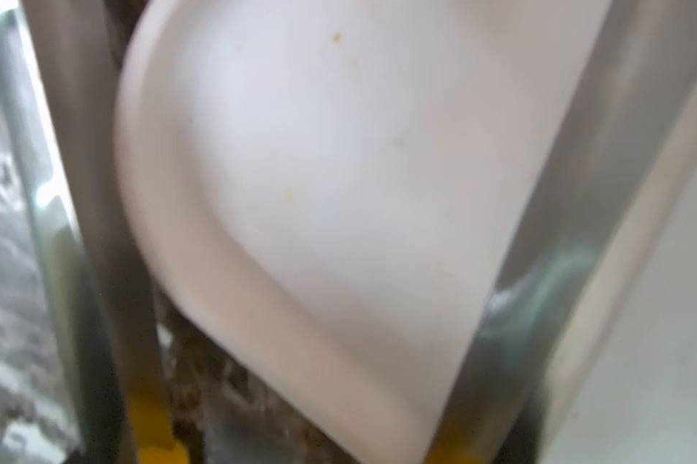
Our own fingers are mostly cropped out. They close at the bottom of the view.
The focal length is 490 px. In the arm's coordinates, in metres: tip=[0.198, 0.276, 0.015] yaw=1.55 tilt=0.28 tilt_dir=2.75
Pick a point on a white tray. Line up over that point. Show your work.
White tray: at (362, 40)
Where the gripper would land: (291, 428)
Offset right in the picture ≈ 0.011 m
Offset up in the picture ≈ 0.072 m
Picture right, in the arm's axes = (cos(yaw), sin(yaw)) = (cos(1.55), sin(1.55)) = (0.021, 1.000)
Picture up, in the arm's axes = (-sin(yaw), cos(yaw)) = (-1.000, 0.021)
Move = offset right · picture right + offset up · picture up = 0.011 · (0.021, 1.000) + 0.072 · (-1.000, 0.021) = (-0.072, 0.013) m
Goal = tip + move = (0.198, 0.276) + (-0.072, 0.013) = (0.126, 0.289) m
Length of the move = √((-0.072)² + 0.013²) = 0.073 m
Already lined up (within 0.02 m)? 0.073 ≥ 0.02, so no
